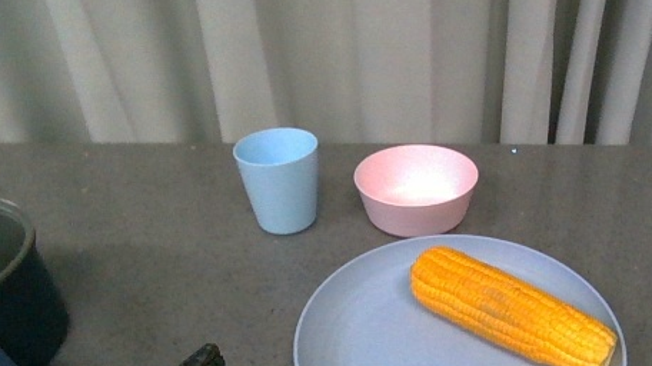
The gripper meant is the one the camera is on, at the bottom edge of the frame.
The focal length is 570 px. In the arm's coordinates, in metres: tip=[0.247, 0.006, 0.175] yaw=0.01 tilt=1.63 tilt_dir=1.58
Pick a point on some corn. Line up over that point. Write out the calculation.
Corn: at (514, 310)
Where the gripper would land: below the picture
Gap right in the picture ≈ 0.056 m
Gap up in the picture ≈ 0.242 m
Picture right, in the arm's axes = (cos(yaw), sin(yaw)) = (cos(0.01), sin(0.01)) = (1.000, 0.010)
Picture up, in the arm's axes = (-sin(yaw), cos(yaw)) = (-0.010, 1.000)
Move = gap right * picture right + gap up * picture up = 0.056 * (1.000, 0.010) + 0.242 * (-0.010, 1.000) = (0.054, 0.243) m
Target = tip + move = (0.247, 0.006) + (0.054, 0.243) = (0.301, 0.249) m
Distance to move = sqrt(0.054^2 + 0.243^2) = 0.249 m
Already lined up (within 0.02 m)? 0.249 >= 0.02, so no
